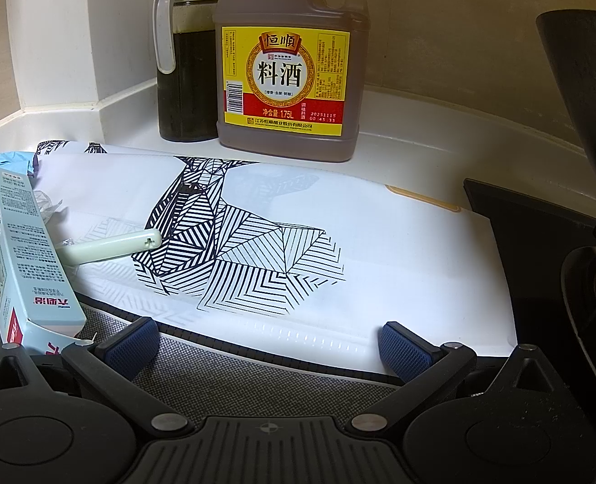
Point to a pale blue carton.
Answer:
(24, 259)

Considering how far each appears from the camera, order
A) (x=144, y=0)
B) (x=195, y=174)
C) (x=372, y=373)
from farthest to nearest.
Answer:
1. (x=144, y=0)
2. (x=195, y=174)
3. (x=372, y=373)

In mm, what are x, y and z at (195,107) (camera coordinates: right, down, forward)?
(-106, -142, 327)

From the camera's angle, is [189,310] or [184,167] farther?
[184,167]

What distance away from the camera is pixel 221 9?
25.7 centimetres

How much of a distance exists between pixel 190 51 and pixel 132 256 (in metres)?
0.222

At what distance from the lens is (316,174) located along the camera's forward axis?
23.6cm

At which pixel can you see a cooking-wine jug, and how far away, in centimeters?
[287, 63], 26.7 centimeters

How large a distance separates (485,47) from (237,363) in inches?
16.41

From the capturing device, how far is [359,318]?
0.505 ft

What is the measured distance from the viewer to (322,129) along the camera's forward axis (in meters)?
0.303

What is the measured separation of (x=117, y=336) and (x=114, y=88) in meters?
0.323

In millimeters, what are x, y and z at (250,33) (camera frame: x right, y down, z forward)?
(-39, -184, 258)

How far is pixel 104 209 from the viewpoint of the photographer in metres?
0.215

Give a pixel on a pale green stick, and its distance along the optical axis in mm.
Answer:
(115, 247), 183 mm

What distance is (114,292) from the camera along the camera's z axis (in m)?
0.162

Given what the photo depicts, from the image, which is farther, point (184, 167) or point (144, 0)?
point (144, 0)

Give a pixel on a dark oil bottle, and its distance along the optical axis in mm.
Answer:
(185, 72), 297 mm

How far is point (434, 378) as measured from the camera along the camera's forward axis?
73 millimetres

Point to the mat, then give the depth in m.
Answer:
(228, 377), 0.130 m

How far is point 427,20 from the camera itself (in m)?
0.312

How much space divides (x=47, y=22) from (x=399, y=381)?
0.446 m
